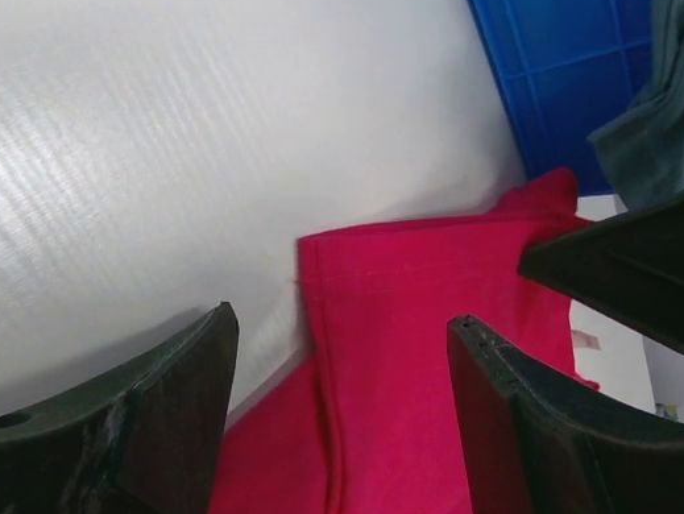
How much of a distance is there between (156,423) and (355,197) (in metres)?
0.12

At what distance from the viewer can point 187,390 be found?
10.8 cm

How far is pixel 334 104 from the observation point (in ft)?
0.62

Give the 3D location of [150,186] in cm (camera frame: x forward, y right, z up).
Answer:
(13.8, -5.0, 1.8)

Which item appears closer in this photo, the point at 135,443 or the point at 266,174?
the point at 135,443

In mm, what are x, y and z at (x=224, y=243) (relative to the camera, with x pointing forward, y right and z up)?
(153, -34, 4)

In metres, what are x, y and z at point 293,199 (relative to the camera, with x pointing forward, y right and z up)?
(0.173, -0.016, 0.019)

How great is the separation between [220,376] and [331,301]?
52 mm

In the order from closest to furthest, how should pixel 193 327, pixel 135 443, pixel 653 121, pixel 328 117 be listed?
1. pixel 135 443
2. pixel 193 327
3. pixel 328 117
4. pixel 653 121

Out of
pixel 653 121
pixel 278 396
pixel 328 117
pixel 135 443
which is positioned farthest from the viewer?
pixel 653 121

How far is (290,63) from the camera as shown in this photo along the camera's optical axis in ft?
0.57

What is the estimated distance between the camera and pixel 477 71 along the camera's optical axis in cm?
27.0

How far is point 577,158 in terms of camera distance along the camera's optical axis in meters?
0.29

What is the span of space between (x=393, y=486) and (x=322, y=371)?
55mm

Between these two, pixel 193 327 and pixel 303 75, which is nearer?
pixel 193 327

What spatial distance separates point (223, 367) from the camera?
13.4cm

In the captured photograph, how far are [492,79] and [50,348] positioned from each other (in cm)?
25.1

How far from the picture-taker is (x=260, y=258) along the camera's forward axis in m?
0.16

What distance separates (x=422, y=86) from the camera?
231mm

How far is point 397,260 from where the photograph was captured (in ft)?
0.63

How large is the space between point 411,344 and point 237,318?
7.1 cm

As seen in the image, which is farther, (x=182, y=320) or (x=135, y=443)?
(x=182, y=320)
